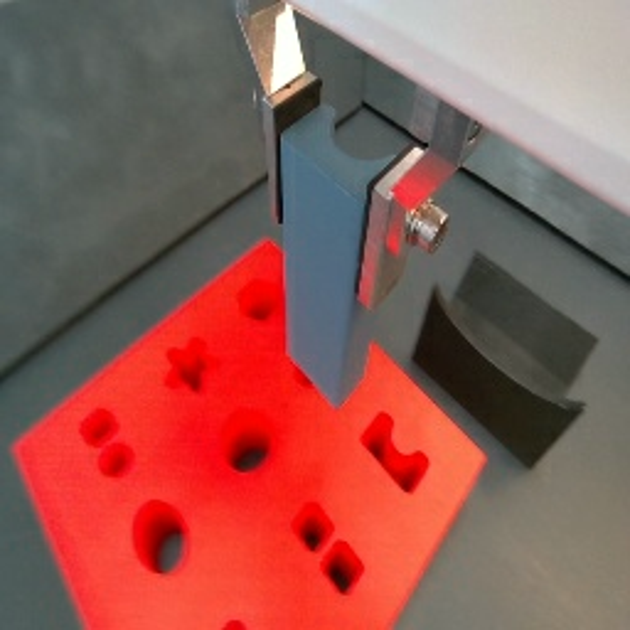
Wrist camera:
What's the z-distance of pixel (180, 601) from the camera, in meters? 0.213 m.
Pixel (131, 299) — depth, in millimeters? 380 mm.
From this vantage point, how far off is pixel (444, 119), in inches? 3.7 in.
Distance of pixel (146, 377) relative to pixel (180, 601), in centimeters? 12.0 cm.
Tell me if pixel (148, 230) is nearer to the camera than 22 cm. No.
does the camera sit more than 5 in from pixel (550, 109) No.
